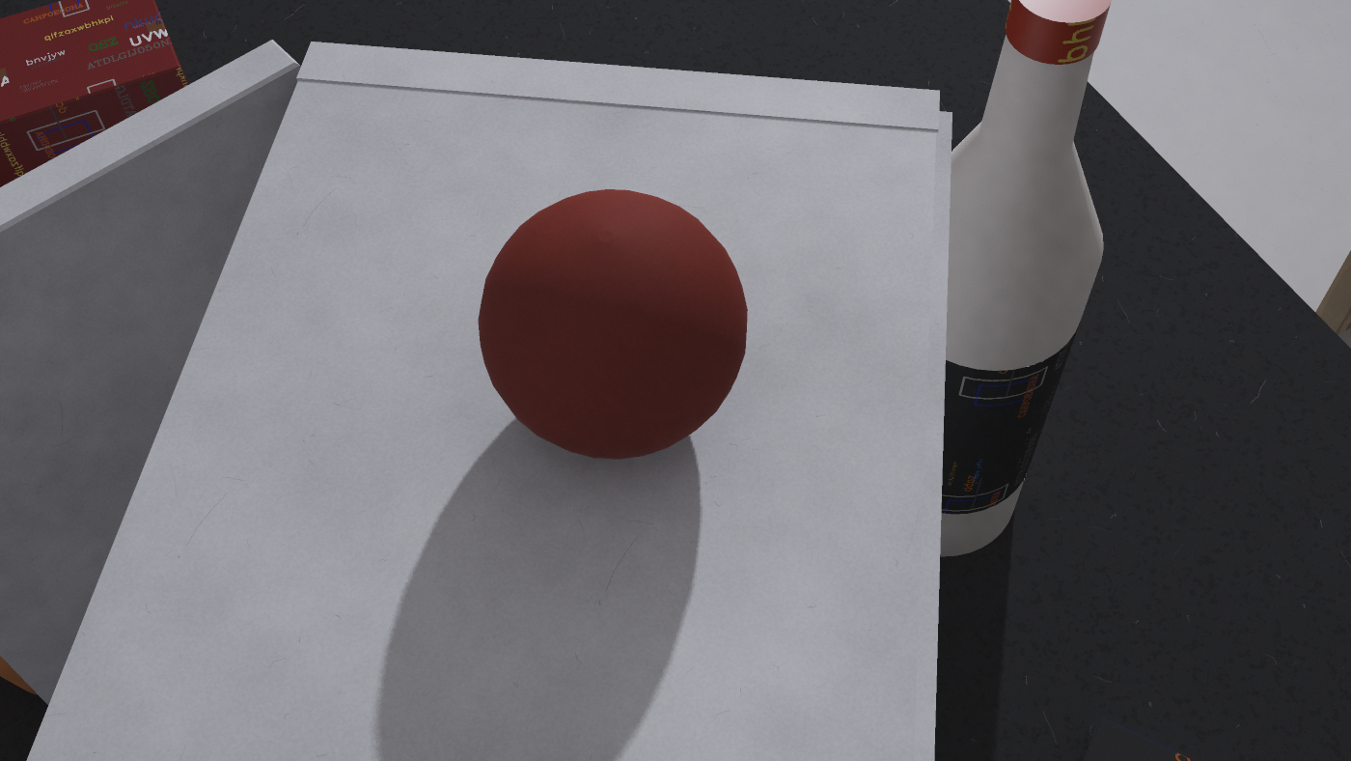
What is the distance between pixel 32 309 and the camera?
38.4cm

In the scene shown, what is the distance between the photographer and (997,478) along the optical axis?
62.0 cm

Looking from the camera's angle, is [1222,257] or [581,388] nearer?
[581,388]

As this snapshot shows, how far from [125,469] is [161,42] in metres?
0.209

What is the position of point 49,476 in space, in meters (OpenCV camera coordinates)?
(-0.186, 0.029, 0.428)

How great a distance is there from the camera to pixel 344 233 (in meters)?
0.358

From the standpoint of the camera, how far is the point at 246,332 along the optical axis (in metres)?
0.341

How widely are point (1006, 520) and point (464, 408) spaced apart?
40.2 centimetres

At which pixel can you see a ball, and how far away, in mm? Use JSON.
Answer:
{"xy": [613, 324], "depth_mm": 276}

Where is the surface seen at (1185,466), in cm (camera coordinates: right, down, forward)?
(24.8, 4.2, 69.8)

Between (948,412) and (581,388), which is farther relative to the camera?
(948,412)

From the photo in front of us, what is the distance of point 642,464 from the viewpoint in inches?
12.51

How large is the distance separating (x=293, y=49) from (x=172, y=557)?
24.94 inches

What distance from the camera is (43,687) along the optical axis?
48.9 centimetres

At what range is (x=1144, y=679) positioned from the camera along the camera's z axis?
63.6 cm

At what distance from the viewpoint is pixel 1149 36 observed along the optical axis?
2054mm

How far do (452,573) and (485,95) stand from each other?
14.3 cm

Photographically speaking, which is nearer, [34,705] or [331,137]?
[331,137]
